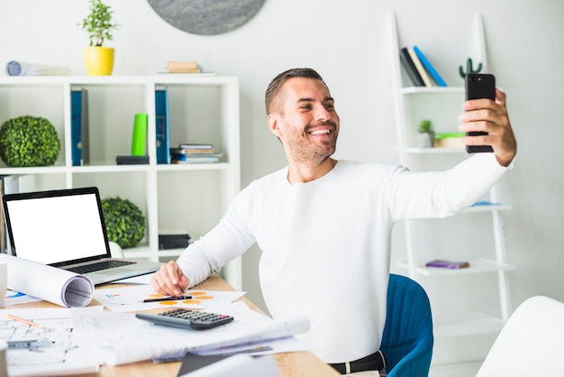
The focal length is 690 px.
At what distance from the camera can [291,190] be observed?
80.2 inches

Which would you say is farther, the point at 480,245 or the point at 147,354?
the point at 480,245

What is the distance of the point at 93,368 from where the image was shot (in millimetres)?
1064

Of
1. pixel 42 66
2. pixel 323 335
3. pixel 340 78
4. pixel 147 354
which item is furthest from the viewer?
pixel 340 78

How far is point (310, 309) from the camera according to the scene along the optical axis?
193cm

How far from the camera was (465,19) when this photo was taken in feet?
12.3

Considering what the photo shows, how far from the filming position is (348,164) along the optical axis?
205cm

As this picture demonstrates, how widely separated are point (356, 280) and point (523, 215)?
2.29 m

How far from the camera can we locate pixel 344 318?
189cm

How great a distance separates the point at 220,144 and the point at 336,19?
891 mm

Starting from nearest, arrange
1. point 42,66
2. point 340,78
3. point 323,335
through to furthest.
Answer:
point 323,335 → point 42,66 → point 340,78

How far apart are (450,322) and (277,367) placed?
277 cm

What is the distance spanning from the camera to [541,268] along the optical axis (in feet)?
12.9

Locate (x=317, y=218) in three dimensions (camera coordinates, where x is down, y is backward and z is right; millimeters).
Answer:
(87, -1975, 102)

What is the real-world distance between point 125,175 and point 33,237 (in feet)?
4.19

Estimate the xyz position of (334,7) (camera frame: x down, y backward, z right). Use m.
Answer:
(-0.93, -3.54, 0.27)

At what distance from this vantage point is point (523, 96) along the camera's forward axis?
3861mm

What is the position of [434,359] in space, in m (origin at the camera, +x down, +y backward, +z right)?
(0.94, -3.77, 0.84)

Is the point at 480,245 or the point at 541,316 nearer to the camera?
the point at 541,316

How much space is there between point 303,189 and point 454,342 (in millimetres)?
2172

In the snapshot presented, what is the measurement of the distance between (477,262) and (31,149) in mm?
2342

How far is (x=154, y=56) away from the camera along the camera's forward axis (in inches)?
129
